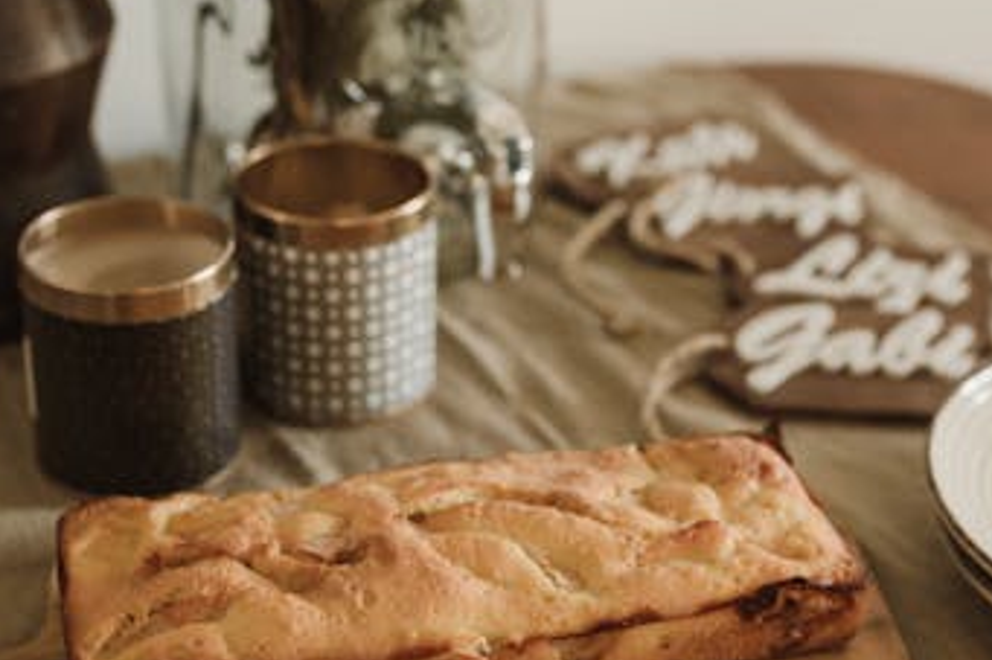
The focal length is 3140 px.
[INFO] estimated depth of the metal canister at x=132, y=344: 110.7 centimeters
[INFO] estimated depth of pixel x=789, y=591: 105.2 centimeters
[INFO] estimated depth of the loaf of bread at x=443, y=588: 103.1 centimeters
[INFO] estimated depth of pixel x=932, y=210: 141.1 centimeters
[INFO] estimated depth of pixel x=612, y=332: 127.7 centimeters
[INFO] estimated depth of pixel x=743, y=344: 126.2 centimeters
